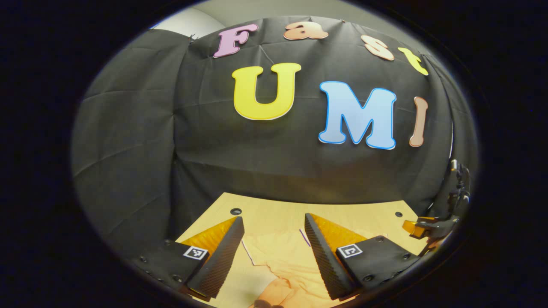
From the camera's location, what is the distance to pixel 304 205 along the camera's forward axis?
26.82 inches

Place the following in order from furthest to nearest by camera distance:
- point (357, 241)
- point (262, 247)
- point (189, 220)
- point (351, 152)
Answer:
point (189, 220) → point (351, 152) → point (262, 247) → point (357, 241)

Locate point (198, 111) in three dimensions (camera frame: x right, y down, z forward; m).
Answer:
(-0.490, -0.329, 0.741)

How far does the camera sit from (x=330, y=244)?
7.9 cm

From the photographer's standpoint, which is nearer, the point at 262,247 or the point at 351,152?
the point at 262,247

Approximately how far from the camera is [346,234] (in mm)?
89

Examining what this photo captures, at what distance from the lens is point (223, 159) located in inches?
30.18

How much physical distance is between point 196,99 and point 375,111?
1.047m

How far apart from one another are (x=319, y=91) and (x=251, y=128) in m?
0.401

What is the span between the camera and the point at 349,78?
1.624ft

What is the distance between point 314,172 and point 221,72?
33.72 inches

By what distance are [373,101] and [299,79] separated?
1.269 ft

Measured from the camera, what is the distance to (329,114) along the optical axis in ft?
1.885

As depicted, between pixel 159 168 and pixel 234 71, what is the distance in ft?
2.895

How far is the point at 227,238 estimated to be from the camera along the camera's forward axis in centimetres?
9.3

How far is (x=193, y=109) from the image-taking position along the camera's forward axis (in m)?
0.745

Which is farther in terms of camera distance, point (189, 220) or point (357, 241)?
point (189, 220)

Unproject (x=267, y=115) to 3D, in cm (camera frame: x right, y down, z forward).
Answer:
(-3.3, -23.2, 64.4)

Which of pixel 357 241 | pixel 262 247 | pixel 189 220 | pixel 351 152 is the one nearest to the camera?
pixel 357 241

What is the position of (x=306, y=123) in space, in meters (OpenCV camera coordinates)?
(0.154, -0.177, 0.616)

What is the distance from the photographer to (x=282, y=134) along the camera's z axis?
0.655 meters

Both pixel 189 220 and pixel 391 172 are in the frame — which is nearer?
pixel 391 172

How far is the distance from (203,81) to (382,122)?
42.89 inches
